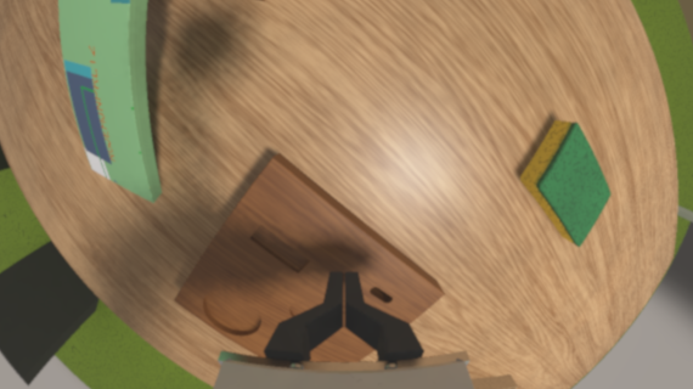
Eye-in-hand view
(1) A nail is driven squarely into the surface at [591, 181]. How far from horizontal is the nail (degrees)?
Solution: 90
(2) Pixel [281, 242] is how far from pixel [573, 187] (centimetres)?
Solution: 21.4
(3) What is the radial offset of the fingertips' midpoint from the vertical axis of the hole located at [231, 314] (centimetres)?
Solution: 9.5
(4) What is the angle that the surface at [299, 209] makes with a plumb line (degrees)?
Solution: 90
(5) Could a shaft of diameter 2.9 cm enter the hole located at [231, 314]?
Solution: yes
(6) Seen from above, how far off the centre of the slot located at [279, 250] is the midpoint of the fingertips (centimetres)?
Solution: 3.9
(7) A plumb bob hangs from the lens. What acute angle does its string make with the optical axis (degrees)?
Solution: 17
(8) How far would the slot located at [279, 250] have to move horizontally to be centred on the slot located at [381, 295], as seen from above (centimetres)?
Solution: 7.4
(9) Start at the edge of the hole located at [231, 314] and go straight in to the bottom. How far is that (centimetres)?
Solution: 0.6
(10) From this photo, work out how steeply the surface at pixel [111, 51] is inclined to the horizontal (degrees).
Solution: 29
